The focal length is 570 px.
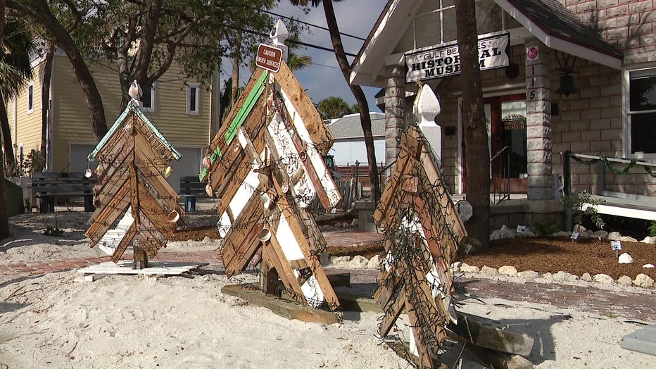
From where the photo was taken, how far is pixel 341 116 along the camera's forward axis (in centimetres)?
5775

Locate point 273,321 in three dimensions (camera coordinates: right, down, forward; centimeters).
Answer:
(-46, 116, 478)

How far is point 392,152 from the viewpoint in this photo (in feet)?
40.8

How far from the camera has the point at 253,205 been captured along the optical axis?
538cm

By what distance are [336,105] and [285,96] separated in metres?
53.3

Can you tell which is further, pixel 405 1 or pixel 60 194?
pixel 60 194

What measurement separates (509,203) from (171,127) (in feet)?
63.7

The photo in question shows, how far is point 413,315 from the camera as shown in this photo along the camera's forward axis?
3.66 m

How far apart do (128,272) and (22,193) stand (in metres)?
11.5

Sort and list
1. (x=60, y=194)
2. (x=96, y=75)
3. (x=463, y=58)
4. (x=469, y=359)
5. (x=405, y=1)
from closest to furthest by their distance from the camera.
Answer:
(x=469, y=359) → (x=463, y=58) → (x=405, y=1) → (x=60, y=194) → (x=96, y=75)

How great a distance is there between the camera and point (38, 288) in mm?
6238

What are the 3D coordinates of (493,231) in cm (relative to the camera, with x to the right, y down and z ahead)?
(299, 85, 1023)

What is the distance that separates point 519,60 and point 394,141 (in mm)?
3467

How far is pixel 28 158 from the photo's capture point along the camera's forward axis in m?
24.5

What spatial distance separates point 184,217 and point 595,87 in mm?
10440

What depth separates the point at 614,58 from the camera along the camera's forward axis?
10891 mm

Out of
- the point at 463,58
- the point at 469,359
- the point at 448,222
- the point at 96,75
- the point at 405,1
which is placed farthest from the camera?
the point at 96,75

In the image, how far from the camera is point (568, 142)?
478 inches

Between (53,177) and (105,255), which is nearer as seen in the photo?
(105,255)

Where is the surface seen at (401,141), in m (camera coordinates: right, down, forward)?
(0.49, -0.28, 3.77)

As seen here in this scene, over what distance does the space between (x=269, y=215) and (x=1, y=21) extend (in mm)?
8086

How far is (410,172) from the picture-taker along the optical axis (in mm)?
3670

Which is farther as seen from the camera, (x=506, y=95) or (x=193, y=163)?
(x=193, y=163)
